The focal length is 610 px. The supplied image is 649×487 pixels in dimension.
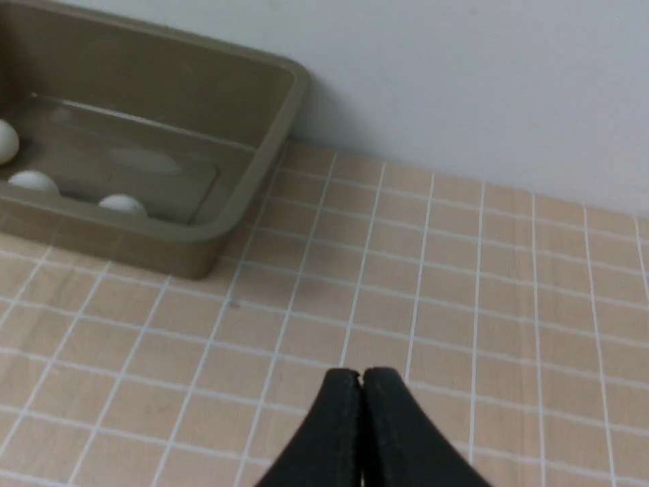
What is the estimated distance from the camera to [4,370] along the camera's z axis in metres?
0.41

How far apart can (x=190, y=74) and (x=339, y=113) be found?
138 millimetres

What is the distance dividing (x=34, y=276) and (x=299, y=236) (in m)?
0.20

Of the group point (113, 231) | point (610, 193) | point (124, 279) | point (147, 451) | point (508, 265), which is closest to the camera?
point (147, 451)

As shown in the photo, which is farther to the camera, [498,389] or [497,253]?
[497,253]

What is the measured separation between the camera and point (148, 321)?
0.45 metres

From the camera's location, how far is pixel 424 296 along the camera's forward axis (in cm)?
48.9

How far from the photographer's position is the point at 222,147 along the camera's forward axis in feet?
1.90

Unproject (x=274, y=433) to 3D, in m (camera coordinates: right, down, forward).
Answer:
(-0.033, 0.125, 0.401)

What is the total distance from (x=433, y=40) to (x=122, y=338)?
330mm

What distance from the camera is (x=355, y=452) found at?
0.09 meters

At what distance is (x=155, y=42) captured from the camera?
538 mm

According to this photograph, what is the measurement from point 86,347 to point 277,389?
13.5 centimetres

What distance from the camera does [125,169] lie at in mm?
547

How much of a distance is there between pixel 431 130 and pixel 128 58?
27.9 centimetres

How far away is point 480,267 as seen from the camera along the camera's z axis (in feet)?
1.69

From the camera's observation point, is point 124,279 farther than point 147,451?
Yes

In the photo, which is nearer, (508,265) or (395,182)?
(508,265)

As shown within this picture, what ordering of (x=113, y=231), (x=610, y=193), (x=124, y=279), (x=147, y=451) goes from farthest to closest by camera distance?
(x=610, y=193) > (x=124, y=279) > (x=113, y=231) > (x=147, y=451)

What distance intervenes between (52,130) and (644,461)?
55.2 centimetres

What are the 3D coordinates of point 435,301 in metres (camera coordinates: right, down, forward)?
(0.088, 0.046, 0.487)

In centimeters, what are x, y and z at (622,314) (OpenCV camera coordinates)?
(24.4, 5.8, 49.7)

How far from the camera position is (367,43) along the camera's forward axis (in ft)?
1.68
